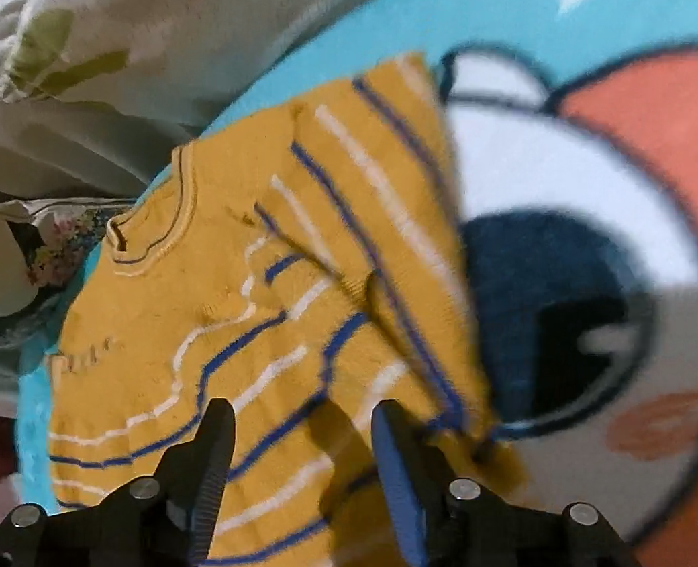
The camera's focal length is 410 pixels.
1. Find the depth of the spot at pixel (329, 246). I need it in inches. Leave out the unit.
6.4
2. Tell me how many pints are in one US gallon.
There are eight pints in one US gallon.
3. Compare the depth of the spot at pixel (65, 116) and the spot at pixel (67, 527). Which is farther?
spot at pixel (65, 116)
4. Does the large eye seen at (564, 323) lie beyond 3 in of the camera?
Yes.
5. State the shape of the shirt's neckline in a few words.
Round, like a crew neck
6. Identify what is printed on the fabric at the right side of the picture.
It is a large cartoon eye with a dark blue iris and a black pupil.
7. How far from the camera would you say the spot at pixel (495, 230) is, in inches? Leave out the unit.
5.6
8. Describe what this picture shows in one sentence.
A yellow shirt with blue and white stripes lies on a colorful cartoon-print fabric, with a gripper's two dark fingers reaching in from the bottom.
